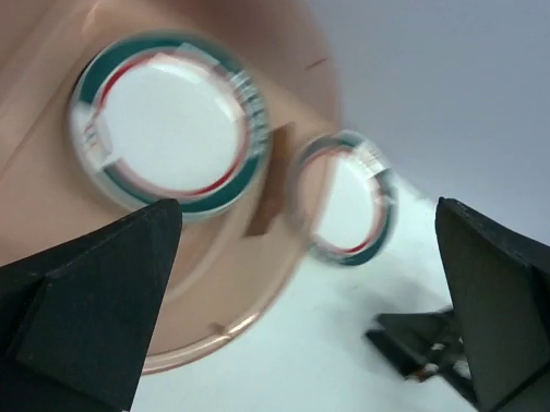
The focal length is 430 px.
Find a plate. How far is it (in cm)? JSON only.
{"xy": [169, 122], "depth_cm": 43.0}
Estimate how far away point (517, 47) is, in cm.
41.4
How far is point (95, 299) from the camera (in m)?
0.095
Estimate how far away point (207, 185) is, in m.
0.440
